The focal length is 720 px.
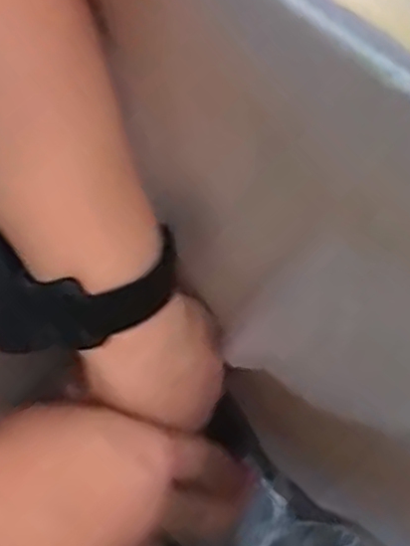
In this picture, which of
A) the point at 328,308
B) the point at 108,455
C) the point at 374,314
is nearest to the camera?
the point at 374,314

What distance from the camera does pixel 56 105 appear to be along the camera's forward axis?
26.2cm

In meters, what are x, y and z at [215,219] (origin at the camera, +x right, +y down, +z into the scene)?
(0.004, -0.022, 0.287)

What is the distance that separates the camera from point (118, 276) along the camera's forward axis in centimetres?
29.7

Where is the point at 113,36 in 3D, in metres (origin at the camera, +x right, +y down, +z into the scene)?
(-0.035, -0.092, 0.277)

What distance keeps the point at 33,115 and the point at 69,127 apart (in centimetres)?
1.3

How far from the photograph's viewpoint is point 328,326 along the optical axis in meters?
0.246

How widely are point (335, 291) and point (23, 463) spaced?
0.461ft

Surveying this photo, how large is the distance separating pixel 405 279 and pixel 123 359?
0.557ft

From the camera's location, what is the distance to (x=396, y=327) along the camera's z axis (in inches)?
8.18

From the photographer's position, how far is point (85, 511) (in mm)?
293

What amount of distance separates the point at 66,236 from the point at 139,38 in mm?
81

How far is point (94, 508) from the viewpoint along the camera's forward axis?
0.296 metres

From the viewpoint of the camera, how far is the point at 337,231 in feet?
0.662

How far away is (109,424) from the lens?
0.316 meters

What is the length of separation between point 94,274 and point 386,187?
0.150m

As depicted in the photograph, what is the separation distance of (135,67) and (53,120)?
0.126 ft

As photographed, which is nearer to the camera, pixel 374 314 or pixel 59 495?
pixel 374 314

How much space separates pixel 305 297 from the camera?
0.822 feet

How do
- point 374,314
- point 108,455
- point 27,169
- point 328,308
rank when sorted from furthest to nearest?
point 108,455
point 27,169
point 328,308
point 374,314

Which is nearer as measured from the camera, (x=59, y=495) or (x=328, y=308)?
(x=328, y=308)

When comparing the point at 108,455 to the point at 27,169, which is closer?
the point at 27,169

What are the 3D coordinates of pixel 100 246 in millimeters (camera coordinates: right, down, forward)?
(-41, -11, 286)
